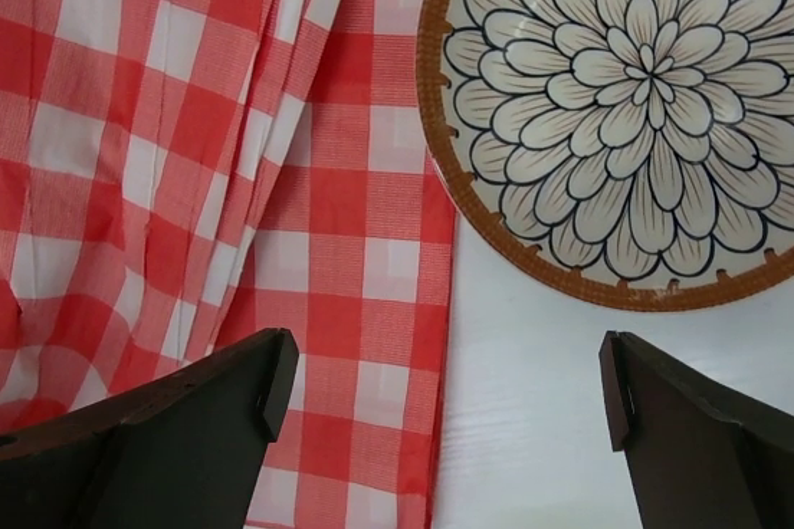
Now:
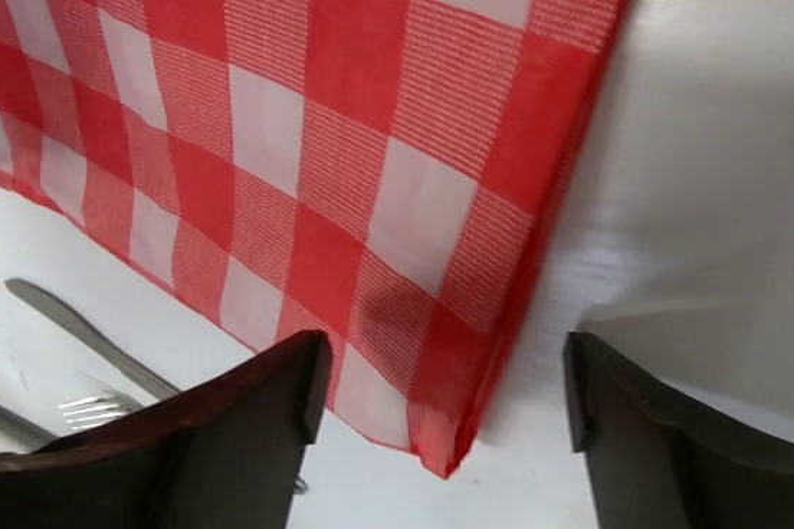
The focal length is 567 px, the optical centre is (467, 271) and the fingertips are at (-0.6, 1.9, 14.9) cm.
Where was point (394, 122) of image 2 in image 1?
[361, 353]
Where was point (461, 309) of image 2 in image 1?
[416, 428]
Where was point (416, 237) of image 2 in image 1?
[383, 403]
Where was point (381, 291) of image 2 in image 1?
[368, 440]
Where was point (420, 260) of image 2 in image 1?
[388, 413]
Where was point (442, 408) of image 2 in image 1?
[416, 490]
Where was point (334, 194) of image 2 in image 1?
[329, 399]
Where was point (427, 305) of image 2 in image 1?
[397, 435]
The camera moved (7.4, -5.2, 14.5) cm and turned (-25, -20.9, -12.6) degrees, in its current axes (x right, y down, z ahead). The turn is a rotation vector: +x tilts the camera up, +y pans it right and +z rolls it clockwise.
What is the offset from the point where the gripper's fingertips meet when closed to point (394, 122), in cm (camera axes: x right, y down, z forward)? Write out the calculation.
Same point in image 1: (361, 353)
Lens distortion: small
With the camera's turn undone = (361, 353) rotated by (25, 20.9, 12.6) degrees = (585, 97)
Disparity in x = 585 - 394 = 191 px
Pixels from centre = 585 - 467 = 118 px
Depth = (focal length × move right - pixels from centre × move ahead) / disparity = (567 × 7.4 - 118 × 14.5) / 191 = (4195.8 - 1711) / 191 = 2484.8 / 191 = 13.0 cm
Right of the camera = (x - centre x) × depth / focal length = (394 - 467) × 13.0 / 567 = -1.7 cm
Down from the camera = (y - centre y) × depth / focal length = (122 - 271) × 13.0 / 567 = -3.4 cm
Offset = (right, down, depth) - fingertips = (-1.7, -3.4, 13.0) - (-0.6, 1.9, 14.9) = (-1.1, -5.3, -1.9) cm
If I closed now, would that point be between the fingertips? no
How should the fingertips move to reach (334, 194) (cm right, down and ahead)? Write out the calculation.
Same point in image 1: (329, 399)
Lens distortion: small
With the camera's turn undone = (329, 399) rotated by (25, 20.9, 12.6) degrees = (544, 137)
Disparity in x = 544 - 334 = 210 px
Pixels from centre = 544 - 467 = 77 px
Depth = (focal length × move right - pixels from centre × move ahead) / disparity = (567 × 7.4 - 77 × 14.5) / 210 = (4195.8 - 1116.5) / 210 = 3079.3 / 210 = 14.7 cm
Right of the camera = (x - centre x) × depth / focal length = (334 - 467) × 14.7 / 567 = -3.4 cm
Down from the camera = (y - centre y) × depth / focal length = (194 - 271) × 14.7 / 567 = -2.0 cm
Offset = (right, down, depth) - fingertips = (-3.4, -2.0, 14.7) - (-0.6, 1.9, 14.9) = (-2.8, -3.9, -0.2) cm
If I closed now, would that point be between the fingertips? no
